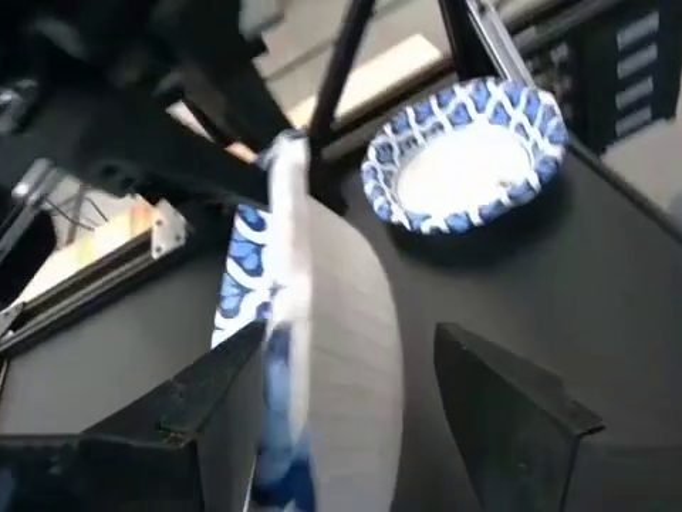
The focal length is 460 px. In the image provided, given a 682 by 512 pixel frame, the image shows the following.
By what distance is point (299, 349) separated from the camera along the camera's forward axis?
10.0cm

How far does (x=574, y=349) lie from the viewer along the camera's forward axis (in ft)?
1.08

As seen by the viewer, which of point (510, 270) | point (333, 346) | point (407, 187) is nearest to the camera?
point (333, 346)

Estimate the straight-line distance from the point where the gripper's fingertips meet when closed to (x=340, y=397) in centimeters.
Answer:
1.3

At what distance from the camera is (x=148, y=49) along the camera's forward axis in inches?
5.05

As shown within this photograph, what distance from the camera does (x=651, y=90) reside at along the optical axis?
0.57 meters

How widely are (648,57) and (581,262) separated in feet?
1.08

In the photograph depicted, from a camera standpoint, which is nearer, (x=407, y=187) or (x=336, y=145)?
(x=407, y=187)

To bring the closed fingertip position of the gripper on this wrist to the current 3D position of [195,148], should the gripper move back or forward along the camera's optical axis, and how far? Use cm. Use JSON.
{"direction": "forward", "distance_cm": 2.5}

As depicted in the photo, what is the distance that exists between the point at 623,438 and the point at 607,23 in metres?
0.57

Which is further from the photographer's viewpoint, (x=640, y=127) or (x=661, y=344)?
(x=640, y=127)

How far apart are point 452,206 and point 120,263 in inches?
17.51

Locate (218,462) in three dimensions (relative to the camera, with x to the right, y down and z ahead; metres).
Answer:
(-0.018, 0.030, 0.064)

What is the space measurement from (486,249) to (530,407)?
13.74 inches

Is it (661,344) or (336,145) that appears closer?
(661,344)

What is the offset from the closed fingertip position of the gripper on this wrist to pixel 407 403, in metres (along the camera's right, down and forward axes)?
(0.047, 0.092, 0.242)

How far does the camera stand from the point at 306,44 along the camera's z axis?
2619 mm

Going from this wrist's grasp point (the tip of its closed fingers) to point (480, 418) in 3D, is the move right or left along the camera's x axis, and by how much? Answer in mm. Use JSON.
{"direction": "right", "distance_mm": 22}

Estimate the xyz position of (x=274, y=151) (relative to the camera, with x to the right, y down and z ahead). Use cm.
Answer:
(-2.1, -3.3, 14.3)

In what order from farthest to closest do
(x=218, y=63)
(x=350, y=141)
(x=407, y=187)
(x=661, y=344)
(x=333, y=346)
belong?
(x=350, y=141) → (x=407, y=187) → (x=661, y=344) → (x=218, y=63) → (x=333, y=346)

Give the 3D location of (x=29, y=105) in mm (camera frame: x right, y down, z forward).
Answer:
(-82, -40, 116)

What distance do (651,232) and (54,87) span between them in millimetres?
389

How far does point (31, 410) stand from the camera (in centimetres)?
52.2

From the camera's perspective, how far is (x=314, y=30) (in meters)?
2.68

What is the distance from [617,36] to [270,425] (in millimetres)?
586

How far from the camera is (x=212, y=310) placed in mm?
496

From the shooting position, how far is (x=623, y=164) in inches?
25.40
